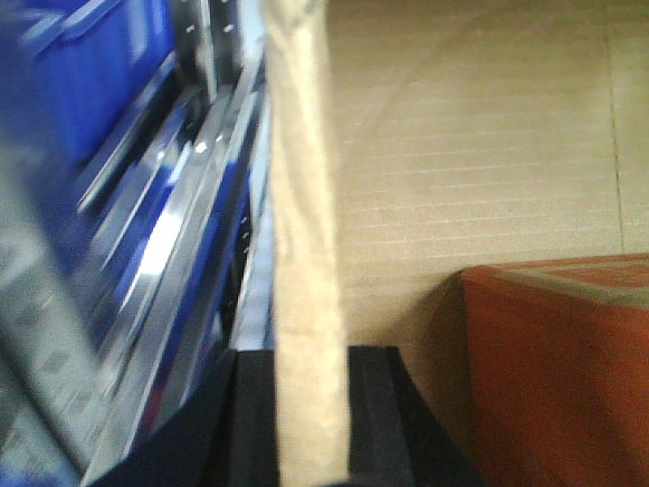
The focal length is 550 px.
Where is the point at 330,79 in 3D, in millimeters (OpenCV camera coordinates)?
(3, -77, 257)

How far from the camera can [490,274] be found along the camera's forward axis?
23.3cm

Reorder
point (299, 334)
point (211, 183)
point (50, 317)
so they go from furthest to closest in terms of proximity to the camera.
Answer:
point (211, 183) > point (50, 317) > point (299, 334)

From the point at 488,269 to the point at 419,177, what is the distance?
2.09 inches

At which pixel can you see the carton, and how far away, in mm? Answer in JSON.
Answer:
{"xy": [483, 150], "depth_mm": 260}

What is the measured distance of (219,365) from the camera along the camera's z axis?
0.106 metres

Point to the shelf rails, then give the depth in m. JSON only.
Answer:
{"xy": [180, 239], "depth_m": 0.557}

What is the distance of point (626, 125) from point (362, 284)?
146 millimetres

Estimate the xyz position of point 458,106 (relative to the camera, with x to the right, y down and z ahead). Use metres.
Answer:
(0.062, -0.064, 0.258)

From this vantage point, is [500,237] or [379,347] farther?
[500,237]

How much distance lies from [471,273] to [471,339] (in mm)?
31

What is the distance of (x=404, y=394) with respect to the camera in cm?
9.2

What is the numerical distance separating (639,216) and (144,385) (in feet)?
1.155

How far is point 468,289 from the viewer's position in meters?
0.248

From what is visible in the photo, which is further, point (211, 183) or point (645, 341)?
point (211, 183)

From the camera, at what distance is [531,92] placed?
26.0cm

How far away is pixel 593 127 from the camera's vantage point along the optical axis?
0.868ft

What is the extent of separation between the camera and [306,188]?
74 millimetres

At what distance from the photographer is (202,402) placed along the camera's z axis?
91 millimetres
